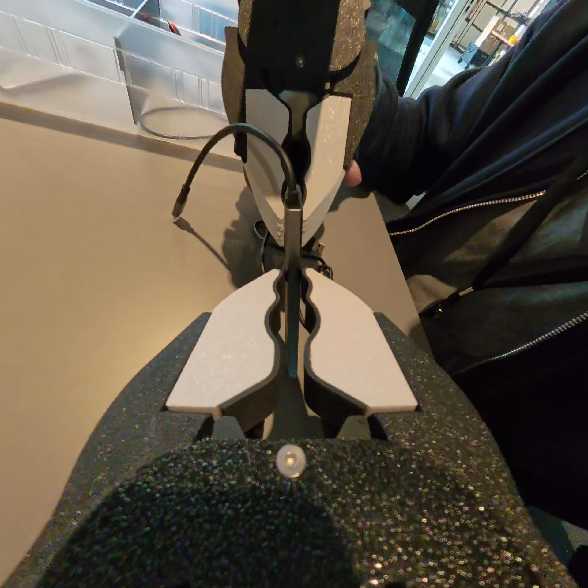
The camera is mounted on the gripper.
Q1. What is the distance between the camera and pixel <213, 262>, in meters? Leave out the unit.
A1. 0.228

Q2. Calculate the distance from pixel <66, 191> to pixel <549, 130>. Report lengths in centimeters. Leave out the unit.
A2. 44.2

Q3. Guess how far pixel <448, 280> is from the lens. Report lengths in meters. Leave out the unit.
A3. 0.300

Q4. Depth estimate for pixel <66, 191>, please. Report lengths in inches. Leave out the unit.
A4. 8.6

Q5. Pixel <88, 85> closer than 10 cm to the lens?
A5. No.

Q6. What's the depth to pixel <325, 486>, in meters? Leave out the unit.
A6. 0.045

